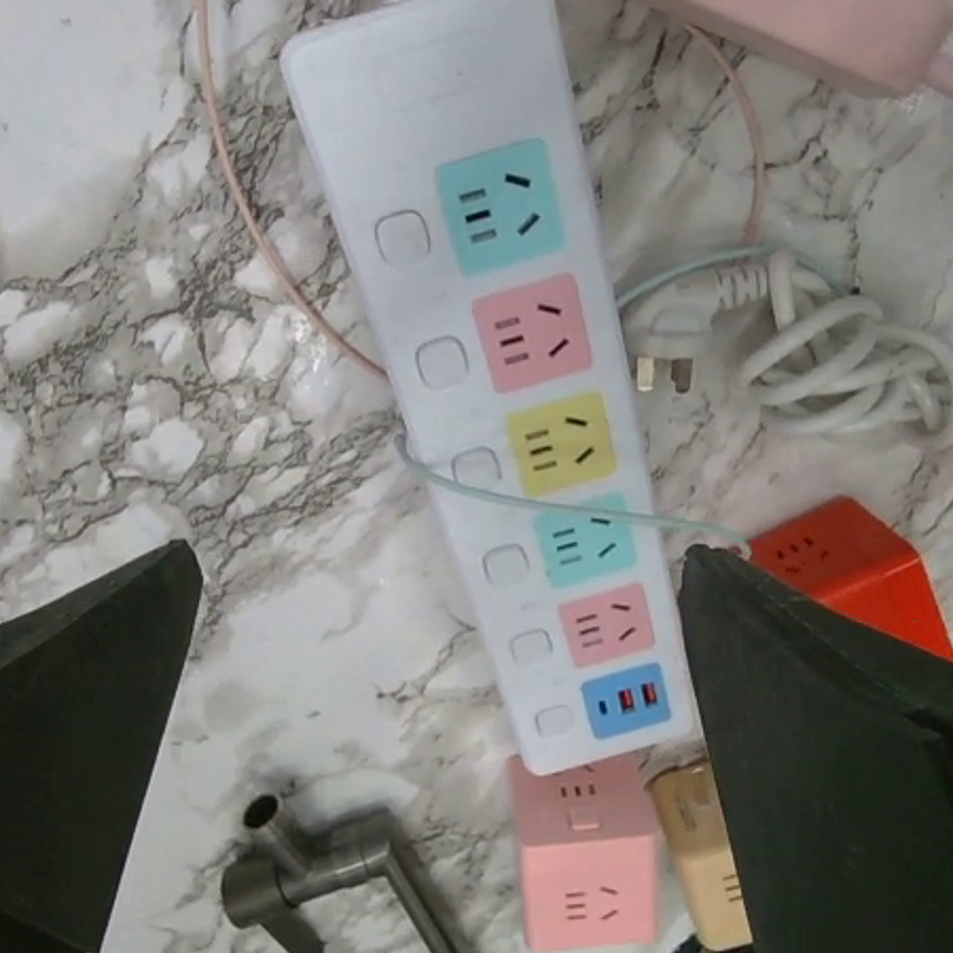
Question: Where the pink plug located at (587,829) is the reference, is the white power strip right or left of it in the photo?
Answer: Left.

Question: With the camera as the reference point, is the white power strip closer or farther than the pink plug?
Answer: Closer.

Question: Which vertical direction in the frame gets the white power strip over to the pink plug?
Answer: Down.

